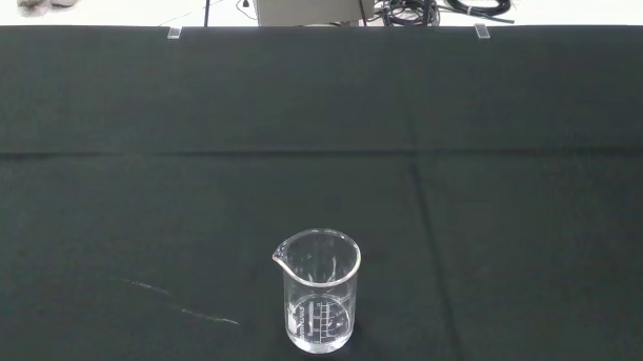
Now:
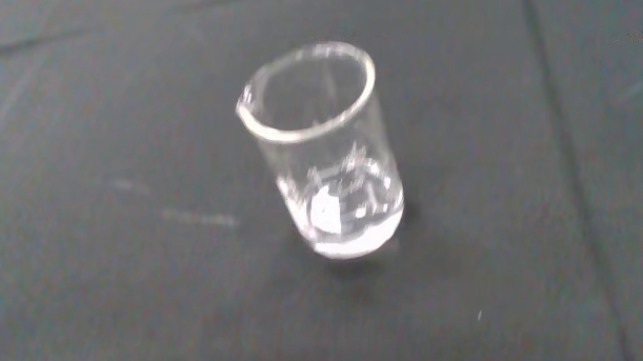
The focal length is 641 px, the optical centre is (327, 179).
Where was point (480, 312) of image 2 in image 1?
out of view
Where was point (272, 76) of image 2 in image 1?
[295, 240]
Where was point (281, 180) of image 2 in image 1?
[291, 303]
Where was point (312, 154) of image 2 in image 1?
[321, 291]
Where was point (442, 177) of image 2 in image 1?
[375, 309]
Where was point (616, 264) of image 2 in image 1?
out of view
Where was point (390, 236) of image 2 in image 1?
[345, 343]
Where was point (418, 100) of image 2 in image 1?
hidden
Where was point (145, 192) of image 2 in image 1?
[167, 294]
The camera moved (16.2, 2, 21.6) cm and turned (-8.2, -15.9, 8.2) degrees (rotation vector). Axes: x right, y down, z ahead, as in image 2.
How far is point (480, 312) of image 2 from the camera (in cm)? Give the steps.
Match in image 1: out of view, so can't triangulate
Estimated depth ≈ 32.2 cm
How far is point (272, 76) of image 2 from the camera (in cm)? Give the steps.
Match in image 1: (295, 240)
Lens distortion: small
With the camera's turn undone = (295, 240) rotated by (8.2, 15.9, -8.2) degrees = (478, 139)
Disparity in x = 478 − 272 = 206 px
Pixels from centre = 478 − 327 = 151 px
Depth = (focal length × move right − pixels from centre × move ahead) / disparity = (641 × 16.2 − 151 × 21.6) / 206 = (10384.2 − 3261.6) / 206 = 7122.6 / 206 = 34.6 cm
